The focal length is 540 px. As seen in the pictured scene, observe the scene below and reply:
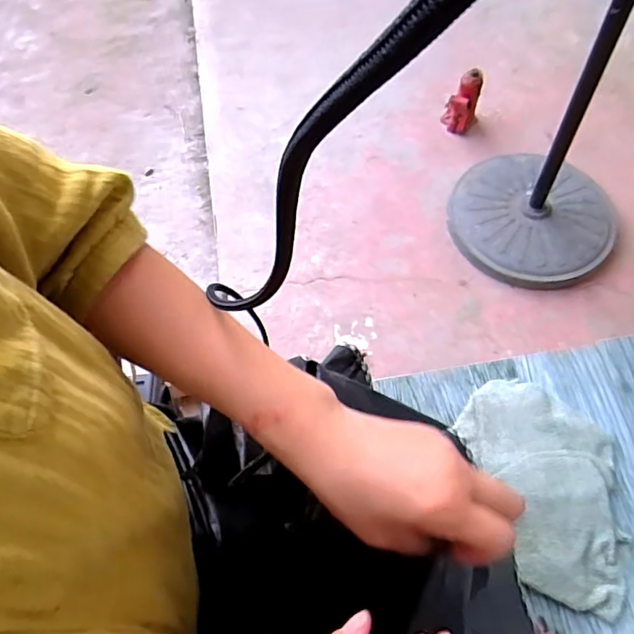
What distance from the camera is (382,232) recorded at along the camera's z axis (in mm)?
1322

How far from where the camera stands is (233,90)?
154.9 centimetres

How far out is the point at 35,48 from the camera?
1816 mm

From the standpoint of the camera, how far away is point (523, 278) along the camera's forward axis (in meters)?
1.238

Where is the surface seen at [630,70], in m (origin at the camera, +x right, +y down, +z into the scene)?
(0.904, -0.713, 1.566)

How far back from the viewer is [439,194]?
1.353 metres

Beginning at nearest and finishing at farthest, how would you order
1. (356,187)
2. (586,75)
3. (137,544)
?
(137,544) < (586,75) < (356,187)

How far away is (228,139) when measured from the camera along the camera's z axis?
1.471m

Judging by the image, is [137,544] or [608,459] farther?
[608,459]

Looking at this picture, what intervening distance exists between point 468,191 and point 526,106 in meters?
0.352

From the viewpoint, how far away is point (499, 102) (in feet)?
4.870

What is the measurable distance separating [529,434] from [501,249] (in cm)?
77.1

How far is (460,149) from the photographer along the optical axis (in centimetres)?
144.5

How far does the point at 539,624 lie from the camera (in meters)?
0.507

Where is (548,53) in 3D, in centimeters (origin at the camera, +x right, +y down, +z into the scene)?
(65.1, -74.3, 152.8)

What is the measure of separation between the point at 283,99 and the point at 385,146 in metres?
0.303

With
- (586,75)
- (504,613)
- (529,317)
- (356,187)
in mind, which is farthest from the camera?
(356,187)

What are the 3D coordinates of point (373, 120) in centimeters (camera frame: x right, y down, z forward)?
(16.3, -56.2, 155.2)

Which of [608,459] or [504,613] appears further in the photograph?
[608,459]

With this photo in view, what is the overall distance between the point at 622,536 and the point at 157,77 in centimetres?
164.6

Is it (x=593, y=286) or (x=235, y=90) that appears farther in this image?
(x=235, y=90)

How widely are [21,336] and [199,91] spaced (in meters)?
1.558

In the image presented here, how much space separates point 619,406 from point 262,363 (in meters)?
0.463
